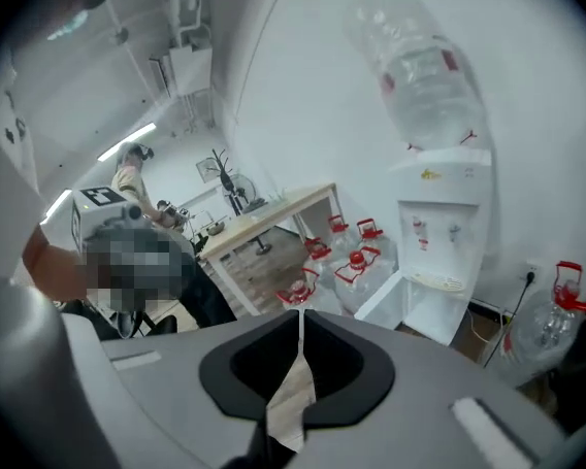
(1) Tell me how far into the scene the door located at <385, 292> sits, measured from the camera. Tell me briefly.
Solution: 21.0 inches or so.
(2) Of the two, the point at <428, 149> and the point at <398, 310>, which one is farther back? Tell me briefly.
Solution: The point at <398, 310> sits farther back.
(3) What's the camera's distance to the point at <353, 102>? Tell me briefly.
Solution: The point at <353, 102> sits about 24.0 inches away.
(4) So how far away from us is the point at <437, 249> in this picture? Tell me briefly.
Solution: Maybe 15.0 inches.
(5) From this vantage point, how far off is the point at <326, 203>? Tell me briefly.
Solution: Roughly 47.9 inches from the viewpoint.
